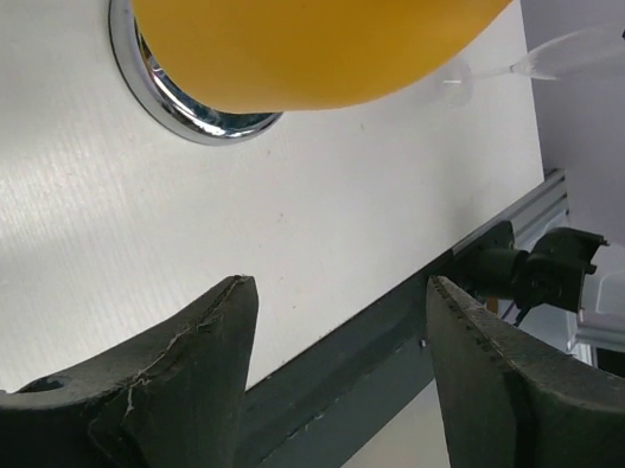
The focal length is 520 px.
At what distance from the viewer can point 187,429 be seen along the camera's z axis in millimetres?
90

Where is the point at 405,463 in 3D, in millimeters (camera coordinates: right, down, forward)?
(102, 252, 562)

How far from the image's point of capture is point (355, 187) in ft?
1.621

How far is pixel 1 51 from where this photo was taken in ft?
0.990

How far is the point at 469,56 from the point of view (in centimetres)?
61.7

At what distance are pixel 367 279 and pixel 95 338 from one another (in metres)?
0.257

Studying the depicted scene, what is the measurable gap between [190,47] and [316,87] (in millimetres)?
43

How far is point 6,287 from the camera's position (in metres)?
0.309

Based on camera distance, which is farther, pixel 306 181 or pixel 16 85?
pixel 306 181

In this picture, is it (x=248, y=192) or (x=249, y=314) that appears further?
(x=248, y=192)

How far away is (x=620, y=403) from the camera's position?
0.057 metres

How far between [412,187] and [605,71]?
0.400 m

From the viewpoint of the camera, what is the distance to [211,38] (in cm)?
15.6

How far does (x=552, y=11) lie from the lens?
73.4 centimetres

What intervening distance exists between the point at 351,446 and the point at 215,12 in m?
0.452

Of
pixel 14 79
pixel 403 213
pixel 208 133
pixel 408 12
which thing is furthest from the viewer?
pixel 403 213

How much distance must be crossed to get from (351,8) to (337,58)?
0.016 meters

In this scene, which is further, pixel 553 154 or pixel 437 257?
pixel 553 154

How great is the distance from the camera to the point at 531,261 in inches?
21.93

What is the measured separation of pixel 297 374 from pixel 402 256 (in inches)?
6.83

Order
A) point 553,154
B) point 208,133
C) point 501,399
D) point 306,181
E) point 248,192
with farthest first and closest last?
1. point 553,154
2. point 306,181
3. point 248,192
4. point 208,133
5. point 501,399

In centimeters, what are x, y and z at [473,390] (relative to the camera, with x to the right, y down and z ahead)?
(3.0, 2.9, 9.4)

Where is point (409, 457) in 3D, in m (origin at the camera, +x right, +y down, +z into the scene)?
(0.109, 0.249, 0.569)
